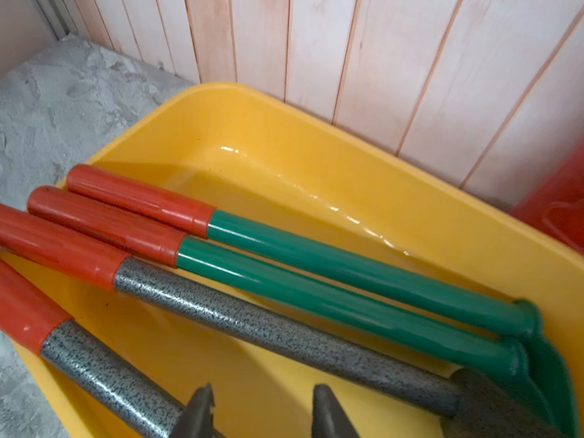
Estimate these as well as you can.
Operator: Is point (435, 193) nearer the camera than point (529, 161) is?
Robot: yes
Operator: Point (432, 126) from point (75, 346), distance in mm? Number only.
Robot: 336
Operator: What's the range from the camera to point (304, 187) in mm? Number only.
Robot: 316
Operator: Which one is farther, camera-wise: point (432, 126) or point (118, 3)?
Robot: point (118, 3)
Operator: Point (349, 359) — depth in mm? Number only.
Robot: 190
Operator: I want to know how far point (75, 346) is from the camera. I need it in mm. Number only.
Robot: 154
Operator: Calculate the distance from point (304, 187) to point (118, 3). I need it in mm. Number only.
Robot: 377
